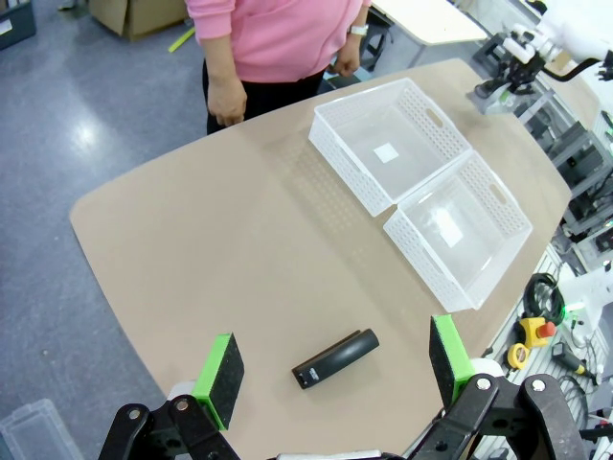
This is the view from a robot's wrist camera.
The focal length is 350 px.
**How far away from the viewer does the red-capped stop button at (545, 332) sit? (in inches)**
About 27.3 inches from the camera.

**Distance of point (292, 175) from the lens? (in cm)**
About 58.4 centimetres from the camera.

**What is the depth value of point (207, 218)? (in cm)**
Approximately 50.6 centimetres.

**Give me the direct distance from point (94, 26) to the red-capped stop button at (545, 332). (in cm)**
About 287.9 centimetres.

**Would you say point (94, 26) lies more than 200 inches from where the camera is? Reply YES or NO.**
NO

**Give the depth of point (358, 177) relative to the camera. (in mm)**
Around 568 millimetres.

